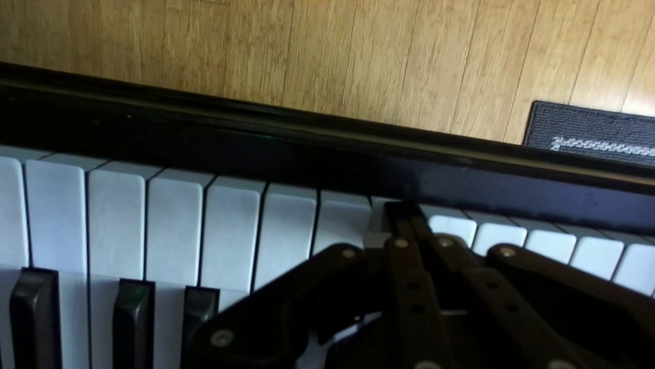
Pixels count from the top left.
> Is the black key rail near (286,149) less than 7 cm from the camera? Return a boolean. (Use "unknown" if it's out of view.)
False
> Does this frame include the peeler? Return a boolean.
False
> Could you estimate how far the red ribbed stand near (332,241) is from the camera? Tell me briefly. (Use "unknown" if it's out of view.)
unknown
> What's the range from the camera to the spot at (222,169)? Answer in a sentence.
The spot at (222,169) lies at roughly 16.6 cm from the camera.
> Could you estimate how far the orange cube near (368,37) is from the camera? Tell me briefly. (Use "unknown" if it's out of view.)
unknown
